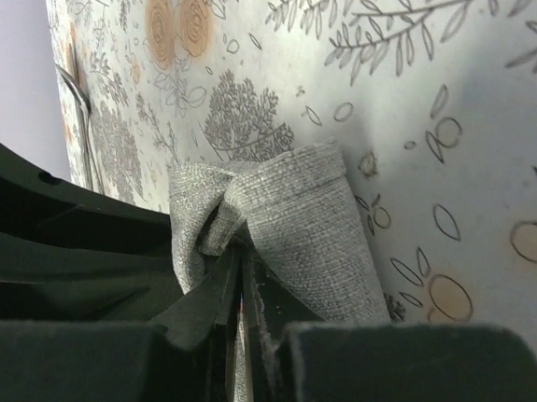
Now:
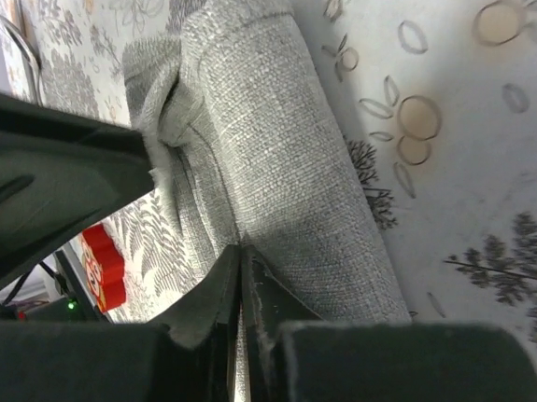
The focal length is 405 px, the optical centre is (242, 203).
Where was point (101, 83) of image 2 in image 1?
[144, 146]
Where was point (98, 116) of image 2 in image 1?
[140, 173]
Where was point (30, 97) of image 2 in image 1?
[80, 134]
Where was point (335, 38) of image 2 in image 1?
[368, 194]
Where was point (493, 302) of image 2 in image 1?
out of view
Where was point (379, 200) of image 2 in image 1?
hidden
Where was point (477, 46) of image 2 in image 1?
[513, 255]
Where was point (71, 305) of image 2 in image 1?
hidden
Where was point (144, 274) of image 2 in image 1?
hidden
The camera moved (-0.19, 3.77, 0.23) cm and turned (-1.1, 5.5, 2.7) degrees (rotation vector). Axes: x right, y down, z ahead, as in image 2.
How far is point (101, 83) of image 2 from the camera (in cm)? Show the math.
In image 1: (144, 146)
Lens distortion: small
Without the rotation = (144, 146) rotated by (1.1, -5.5, -2.7) degrees = (99, 142)
Parallax in y = 142 - 83 = 59 px
Pixels from centre = 142 - 203 = -61 px
Depth = (focal length * move down - pixels from centre * move ahead) / parallax = (405 * 3.77 - (-61) * 0.23) / 59 = (1526.85 - (-14.03)) / 59 = 1540.88 / 59 = 26.1 cm
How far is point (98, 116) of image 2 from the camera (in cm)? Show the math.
In image 1: (140, 173)
Lens distortion: small
Without the rotation = (140, 173) rotated by (1.1, -5.5, -2.7) degrees = (96, 170)
Parallax in y = 170 - 116 = 54 px
Pixels from centre = 170 - 203 = -33 px
Depth = (focal length * move down - pixels from centre * move ahead) / parallax = (405 * 3.77 - (-33) * 0.23) / 54 = (1526.85 - (-7.59)) / 54 = 1534.44 / 54 = 28.4 cm
